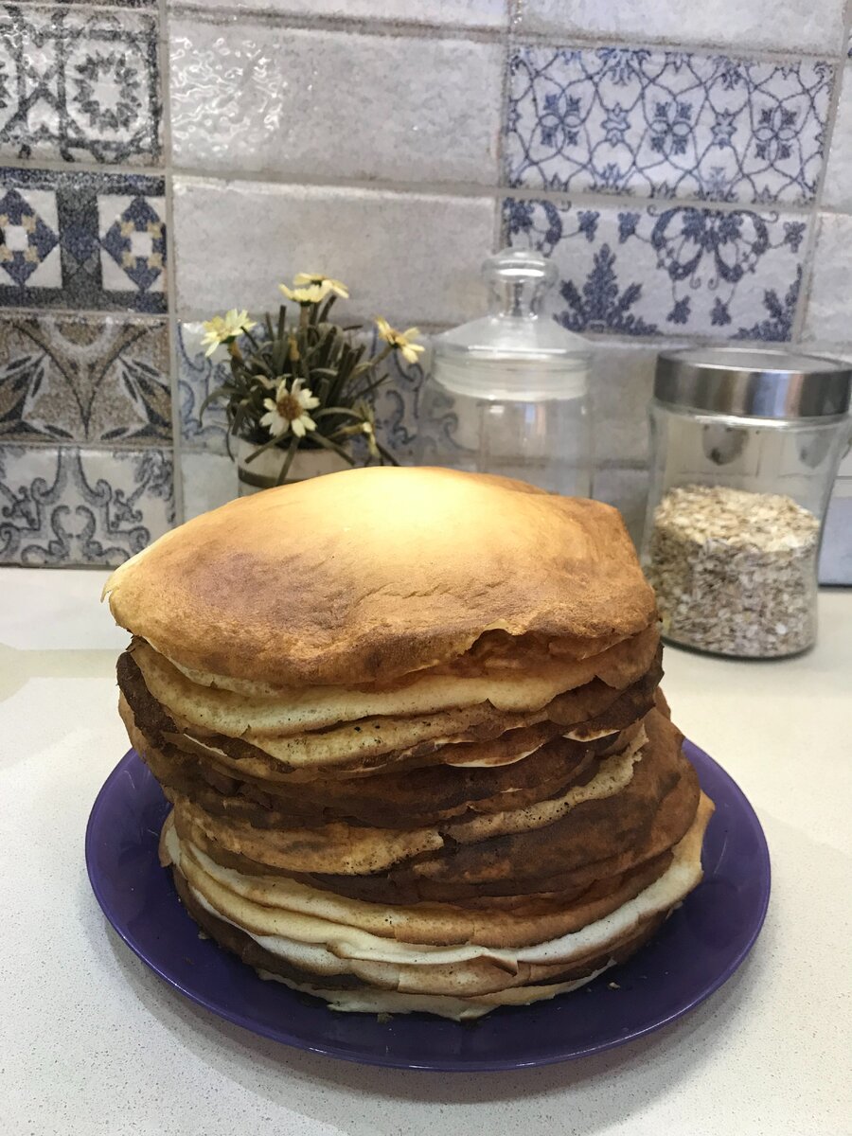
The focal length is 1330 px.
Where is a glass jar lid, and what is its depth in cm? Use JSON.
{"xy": [513, 339], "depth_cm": 75.5}
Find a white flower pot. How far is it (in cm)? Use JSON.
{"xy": [274, 462], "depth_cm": 73.6}
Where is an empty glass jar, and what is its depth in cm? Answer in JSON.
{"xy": [510, 386], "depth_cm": 75.1}
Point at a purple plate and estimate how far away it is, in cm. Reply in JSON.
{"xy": [427, 1038], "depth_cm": 46.5}
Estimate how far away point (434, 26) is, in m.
0.761
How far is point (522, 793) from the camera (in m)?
0.478
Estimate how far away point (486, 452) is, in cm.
77.3
